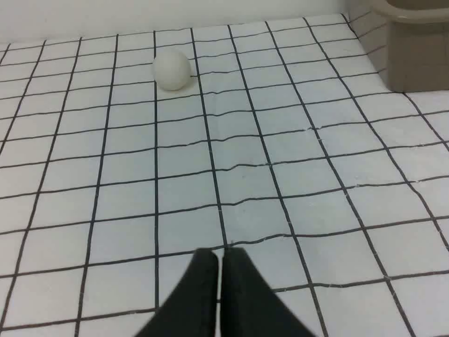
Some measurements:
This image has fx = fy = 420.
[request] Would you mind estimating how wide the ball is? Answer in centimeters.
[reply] 4.1 centimeters
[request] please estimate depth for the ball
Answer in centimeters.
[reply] 42.3 centimeters
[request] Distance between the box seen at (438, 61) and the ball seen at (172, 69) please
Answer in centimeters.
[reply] 24.0 centimeters
